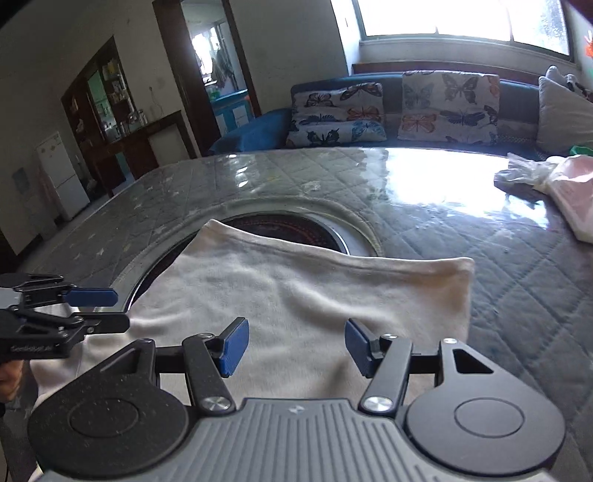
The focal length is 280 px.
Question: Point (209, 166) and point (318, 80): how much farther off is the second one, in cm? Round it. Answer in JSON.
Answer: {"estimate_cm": 108}

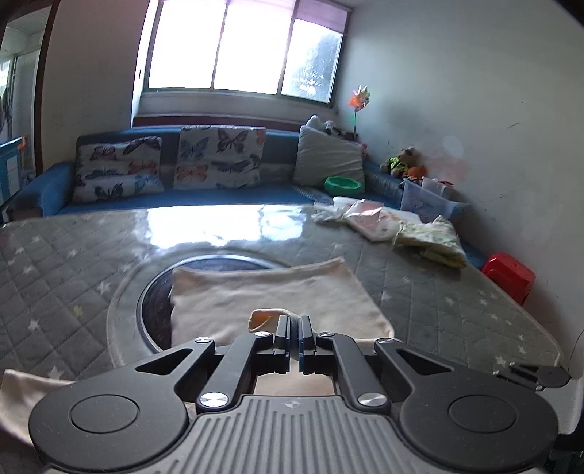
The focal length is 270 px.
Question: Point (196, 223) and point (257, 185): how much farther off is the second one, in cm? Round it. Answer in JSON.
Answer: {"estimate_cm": 128}

